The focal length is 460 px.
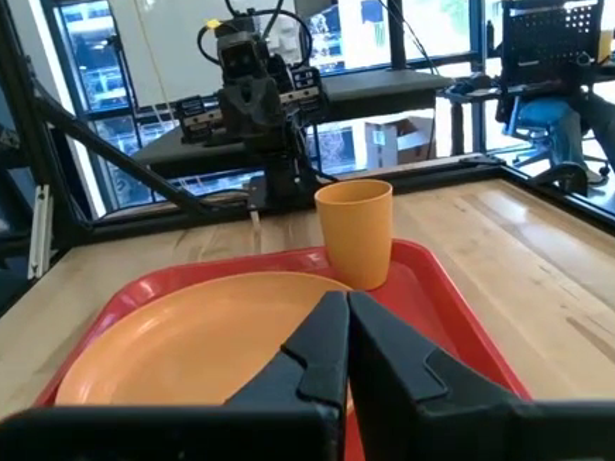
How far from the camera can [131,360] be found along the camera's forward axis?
15.72 inches

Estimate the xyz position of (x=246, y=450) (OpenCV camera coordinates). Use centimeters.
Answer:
(-0.5, 1.7, 3.5)

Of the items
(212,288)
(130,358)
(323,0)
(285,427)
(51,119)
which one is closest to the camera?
(285,427)

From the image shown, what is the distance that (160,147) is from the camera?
1140 mm

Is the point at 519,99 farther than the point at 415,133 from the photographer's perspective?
No

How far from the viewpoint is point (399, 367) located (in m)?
0.07

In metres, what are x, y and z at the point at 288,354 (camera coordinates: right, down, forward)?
(-0.003, 0.020, 0.072)

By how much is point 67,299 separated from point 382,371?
58.4 cm

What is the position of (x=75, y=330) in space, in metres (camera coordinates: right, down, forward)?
(-0.249, 0.107, 0.488)

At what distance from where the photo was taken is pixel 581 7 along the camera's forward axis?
217.5 cm

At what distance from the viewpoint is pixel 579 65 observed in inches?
88.78

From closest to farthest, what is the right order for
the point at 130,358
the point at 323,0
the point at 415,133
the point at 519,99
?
the point at 130,358 < the point at 323,0 < the point at 519,99 < the point at 415,133

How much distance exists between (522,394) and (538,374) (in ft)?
0.18

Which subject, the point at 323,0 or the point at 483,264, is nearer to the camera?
the point at 483,264

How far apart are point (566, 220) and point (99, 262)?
0.64m

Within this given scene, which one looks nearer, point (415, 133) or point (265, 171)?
point (265, 171)

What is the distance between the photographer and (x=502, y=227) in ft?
1.93

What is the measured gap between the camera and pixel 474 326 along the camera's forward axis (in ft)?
1.20

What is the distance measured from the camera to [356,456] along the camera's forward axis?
11.12 inches

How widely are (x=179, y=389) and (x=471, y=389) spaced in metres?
0.34

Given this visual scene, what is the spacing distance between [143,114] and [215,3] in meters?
0.90

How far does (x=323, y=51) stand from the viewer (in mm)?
3447

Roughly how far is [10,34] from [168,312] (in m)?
0.49
